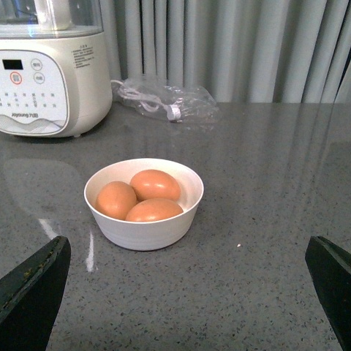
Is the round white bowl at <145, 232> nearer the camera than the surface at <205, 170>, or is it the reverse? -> round white bowl at <145, 232>
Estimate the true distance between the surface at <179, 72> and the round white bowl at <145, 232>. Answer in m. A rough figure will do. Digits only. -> 0.54
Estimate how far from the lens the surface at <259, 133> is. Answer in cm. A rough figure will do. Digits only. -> 55
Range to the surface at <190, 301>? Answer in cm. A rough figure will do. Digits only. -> 23
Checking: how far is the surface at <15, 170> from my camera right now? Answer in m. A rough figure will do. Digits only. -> 0.41
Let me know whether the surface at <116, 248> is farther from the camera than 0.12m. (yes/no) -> Yes
